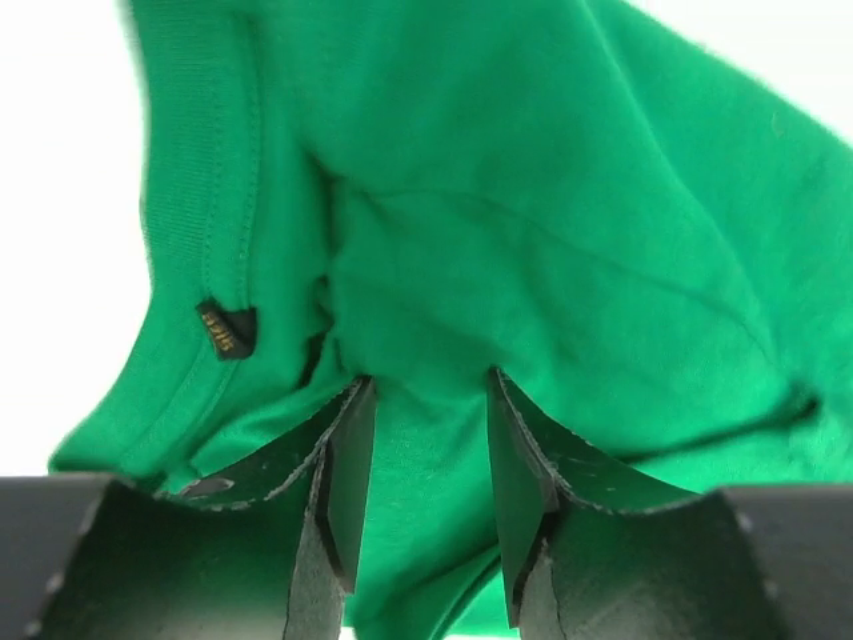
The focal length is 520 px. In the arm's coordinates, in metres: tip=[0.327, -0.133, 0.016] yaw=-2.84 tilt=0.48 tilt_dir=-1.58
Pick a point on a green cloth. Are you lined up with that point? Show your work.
Green cloth: pixel (448, 190)
Spot straight below the gripper: (427, 387)
Offset right in the picture ≈ 0.006 m
Offset up in the picture ≈ 0.056 m
Picture right, in the arm's axes = (cos(yaw), sin(yaw)) = (cos(-2.84), sin(-2.84)) = (-0.955, -0.297)
Picture up, in the arm's axes = (-sin(yaw), cos(yaw)) = (0.297, -0.955)
Move = offset right * picture right + offset up * picture up = 0.006 * (-0.955, -0.297) + 0.056 * (0.297, -0.955) = (0.011, -0.055) m
Goal = tip + move = (0.327, -0.133) + (0.011, -0.055) = (0.338, -0.188) m
Distance to move = sqrt(0.011^2 + (-0.055)^2) = 0.056 m
Lined up (within 0.02 m)? 0.056 >= 0.02, so no
